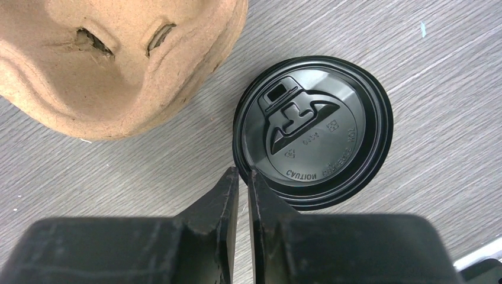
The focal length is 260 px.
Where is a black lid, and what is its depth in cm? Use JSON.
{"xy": [312, 119], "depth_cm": 14.9}
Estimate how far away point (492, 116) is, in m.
0.186
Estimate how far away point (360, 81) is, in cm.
14.3
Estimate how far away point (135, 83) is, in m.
0.132
